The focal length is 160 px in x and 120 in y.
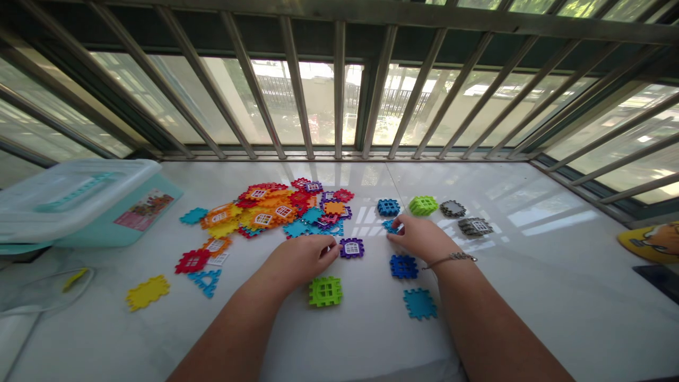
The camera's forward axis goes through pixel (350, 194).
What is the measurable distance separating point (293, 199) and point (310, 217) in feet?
0.293

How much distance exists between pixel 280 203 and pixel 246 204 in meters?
0.085

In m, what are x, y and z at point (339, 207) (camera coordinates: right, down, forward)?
(-0.028, 0.046, 0.428)

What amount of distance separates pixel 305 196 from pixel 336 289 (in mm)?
295

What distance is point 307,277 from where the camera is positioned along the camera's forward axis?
0.837 ft

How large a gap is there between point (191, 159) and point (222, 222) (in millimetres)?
409

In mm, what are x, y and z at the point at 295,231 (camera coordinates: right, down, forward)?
(-127, 116, 384)

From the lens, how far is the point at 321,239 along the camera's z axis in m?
0.287

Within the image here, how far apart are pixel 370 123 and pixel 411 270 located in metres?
0.509

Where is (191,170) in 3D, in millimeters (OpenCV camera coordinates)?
(-542, -104, 560)

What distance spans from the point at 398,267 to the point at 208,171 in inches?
27.72

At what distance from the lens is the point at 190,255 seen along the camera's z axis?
33.5cm

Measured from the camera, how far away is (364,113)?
1.693 ft

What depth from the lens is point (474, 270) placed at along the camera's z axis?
0.233m

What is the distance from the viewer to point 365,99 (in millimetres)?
480

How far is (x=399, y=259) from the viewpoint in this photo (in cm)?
34.5

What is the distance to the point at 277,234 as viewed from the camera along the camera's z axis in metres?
0.377

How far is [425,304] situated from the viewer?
297 millimetres
